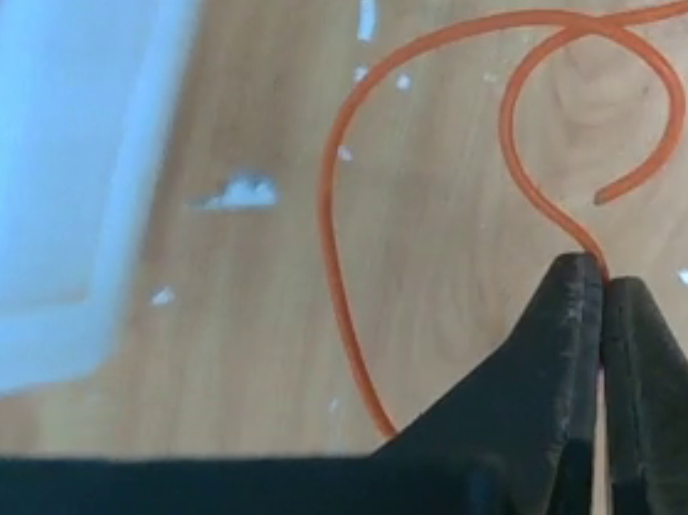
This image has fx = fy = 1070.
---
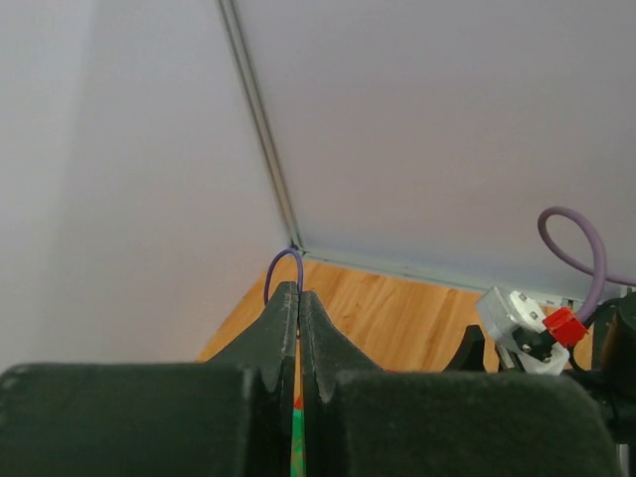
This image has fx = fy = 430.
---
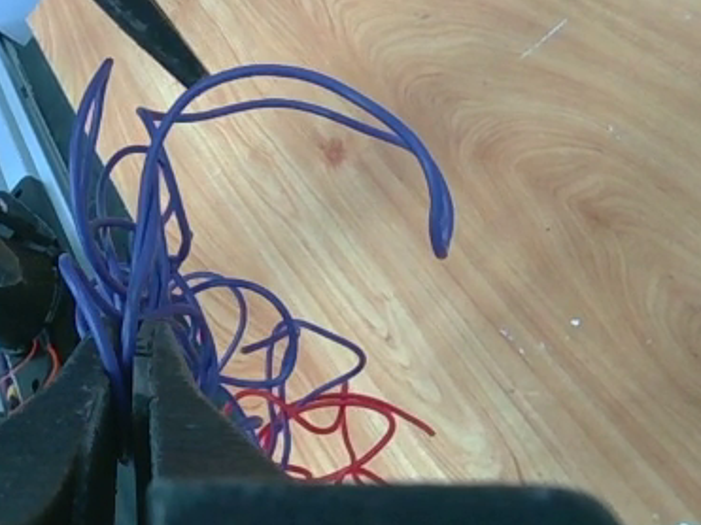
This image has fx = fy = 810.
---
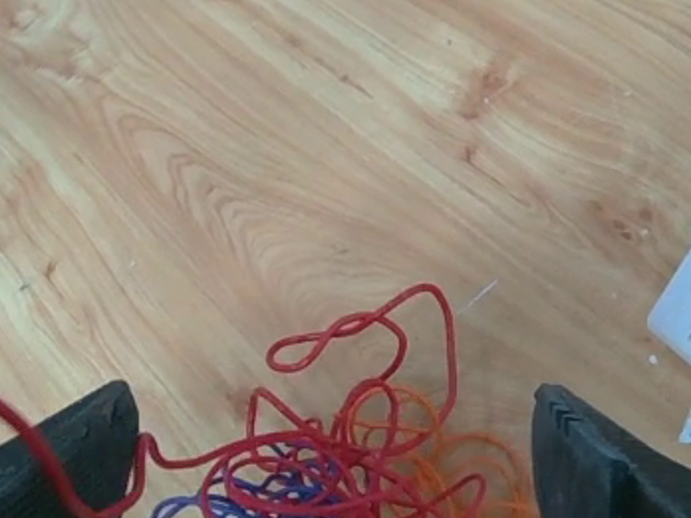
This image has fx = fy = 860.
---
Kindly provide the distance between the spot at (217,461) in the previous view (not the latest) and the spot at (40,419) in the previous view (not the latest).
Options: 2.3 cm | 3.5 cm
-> 2.3 cm
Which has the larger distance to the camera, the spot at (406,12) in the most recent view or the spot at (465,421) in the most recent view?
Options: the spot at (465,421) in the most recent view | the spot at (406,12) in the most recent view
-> the spot at (406,12) in the most recent view
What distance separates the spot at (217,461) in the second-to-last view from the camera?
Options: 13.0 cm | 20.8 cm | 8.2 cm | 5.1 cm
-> 8.2 cm
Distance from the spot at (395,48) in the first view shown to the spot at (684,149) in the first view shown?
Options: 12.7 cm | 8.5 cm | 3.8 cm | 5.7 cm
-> 5.7 cm
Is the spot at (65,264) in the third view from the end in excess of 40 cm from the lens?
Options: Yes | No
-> Yes
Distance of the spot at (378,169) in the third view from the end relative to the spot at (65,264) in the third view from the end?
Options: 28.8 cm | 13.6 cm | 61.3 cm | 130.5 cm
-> 61.3 cm
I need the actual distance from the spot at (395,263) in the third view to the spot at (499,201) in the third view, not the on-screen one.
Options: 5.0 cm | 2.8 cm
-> 5.0 cm
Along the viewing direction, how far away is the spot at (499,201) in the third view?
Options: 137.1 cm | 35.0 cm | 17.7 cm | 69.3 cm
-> 35.0 cm
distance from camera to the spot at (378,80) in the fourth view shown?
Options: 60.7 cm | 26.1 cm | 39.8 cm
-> 39.8 cm
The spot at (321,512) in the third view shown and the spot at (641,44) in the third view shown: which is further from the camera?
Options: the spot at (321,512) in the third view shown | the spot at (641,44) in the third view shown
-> the spot at (641,44) in the third view shown
